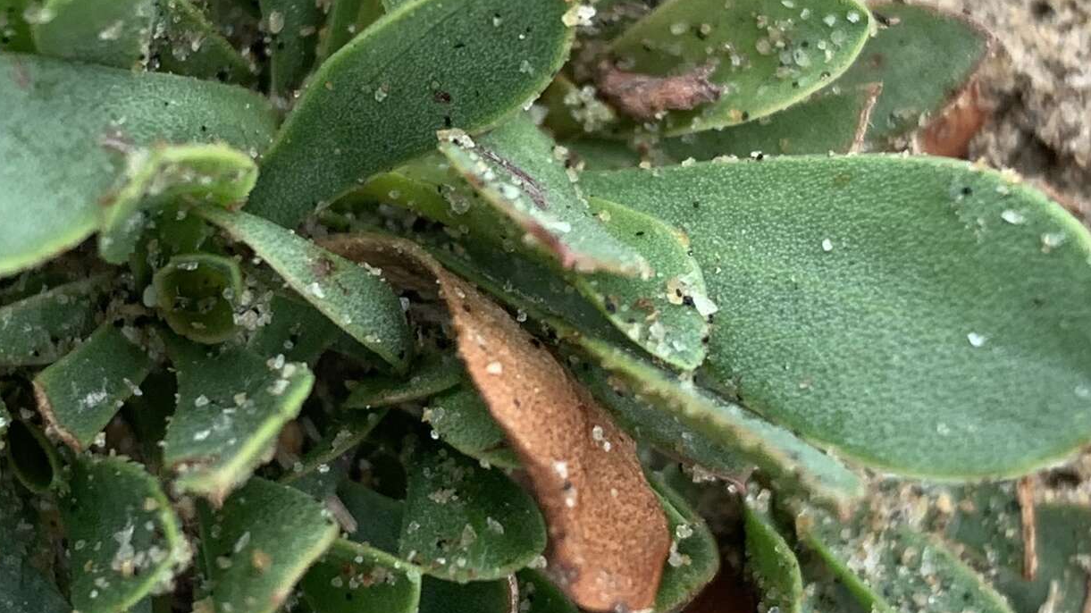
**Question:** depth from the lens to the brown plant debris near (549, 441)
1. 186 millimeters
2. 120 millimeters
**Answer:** 2. 120 millimeters

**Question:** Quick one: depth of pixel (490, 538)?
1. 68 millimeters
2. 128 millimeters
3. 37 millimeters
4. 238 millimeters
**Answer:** 2. 128 millimeters

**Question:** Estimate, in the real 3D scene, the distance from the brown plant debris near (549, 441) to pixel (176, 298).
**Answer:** 23 millimeters

